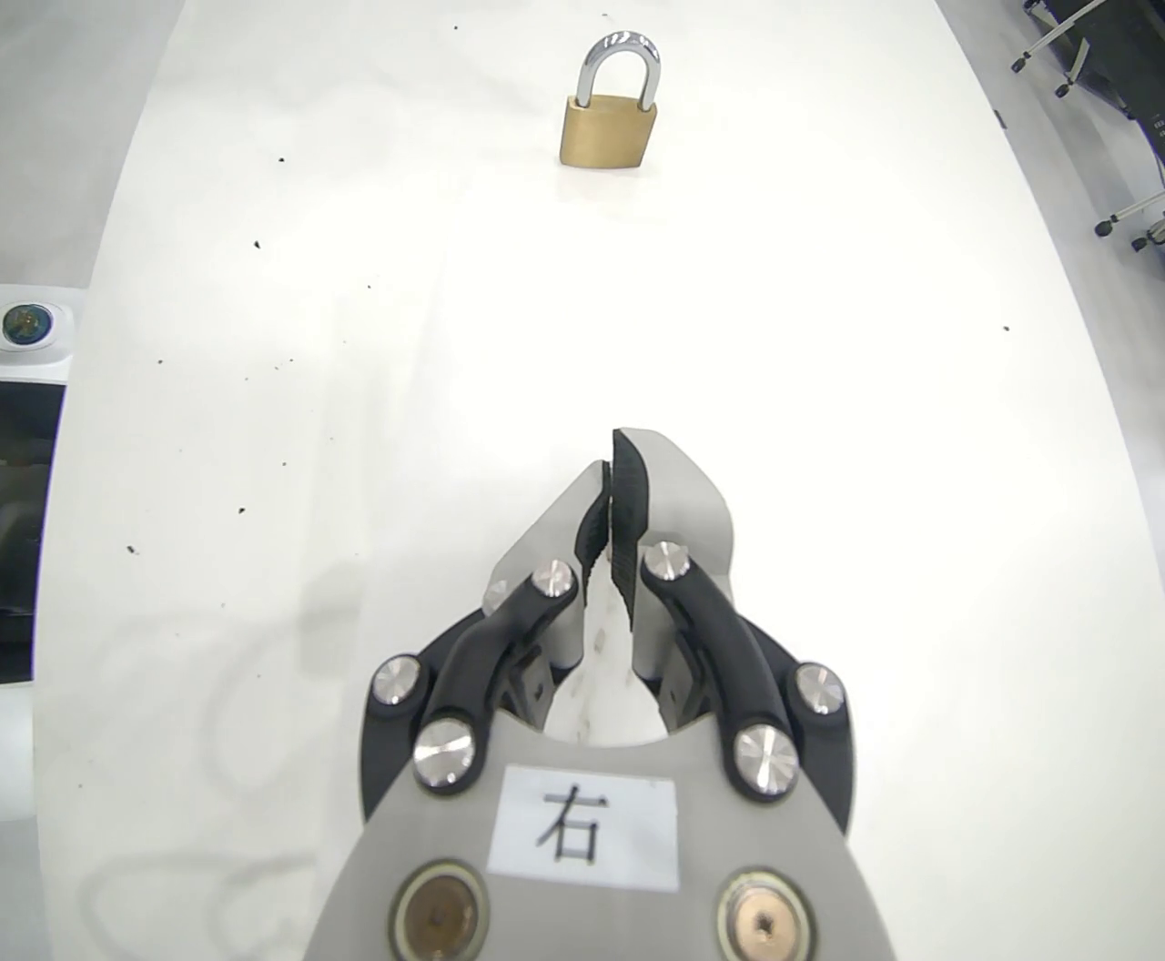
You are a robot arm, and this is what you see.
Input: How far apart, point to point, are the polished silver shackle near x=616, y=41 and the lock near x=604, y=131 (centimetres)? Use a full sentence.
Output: The vector from the polished silver shackle near x=616, y=41 to the lock near x=604, y=131 has a length of 3.6 centimetres.
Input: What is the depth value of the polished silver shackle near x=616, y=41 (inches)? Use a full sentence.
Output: The depth of the polished silver shackle near x=616, y=41 is 7.1 inches.
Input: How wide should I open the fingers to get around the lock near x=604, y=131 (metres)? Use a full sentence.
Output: A grasp on the lock near x=604, y=131 requires a jaw opening of about 0.040 metres.
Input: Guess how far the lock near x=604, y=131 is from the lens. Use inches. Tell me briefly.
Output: The depth of the lock near x=604, y=131 is 8.3 inches.
